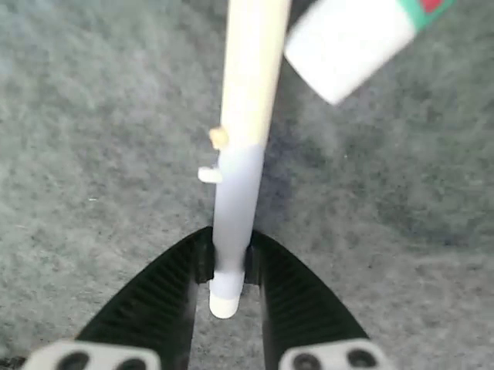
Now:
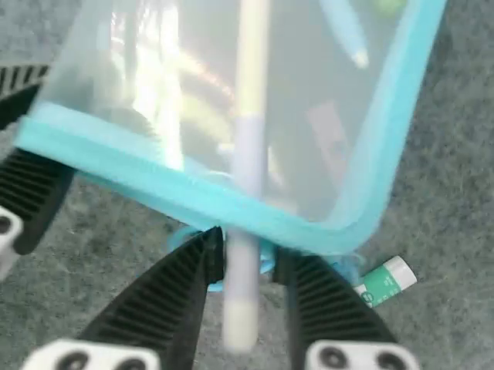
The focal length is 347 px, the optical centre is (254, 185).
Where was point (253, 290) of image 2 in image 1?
moved
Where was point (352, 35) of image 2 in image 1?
out of view
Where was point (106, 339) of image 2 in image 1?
on the gripper
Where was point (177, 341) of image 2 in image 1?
on the gripper
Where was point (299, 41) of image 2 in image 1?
out of view
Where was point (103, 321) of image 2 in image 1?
on the gripper
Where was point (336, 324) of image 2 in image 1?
on the gripper
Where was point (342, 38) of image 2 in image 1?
out of view
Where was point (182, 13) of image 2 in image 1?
out of view
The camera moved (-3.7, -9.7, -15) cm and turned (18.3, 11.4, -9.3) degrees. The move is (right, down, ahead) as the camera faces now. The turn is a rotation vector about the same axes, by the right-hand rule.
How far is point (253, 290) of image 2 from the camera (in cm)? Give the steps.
In image 1: it moved, so can't triangulate
Depth by eye ≈ 12.5 cm
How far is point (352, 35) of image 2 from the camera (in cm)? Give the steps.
In image 1: out of view, so can't triangulate
Depth by eye ≈ 19.4 cm
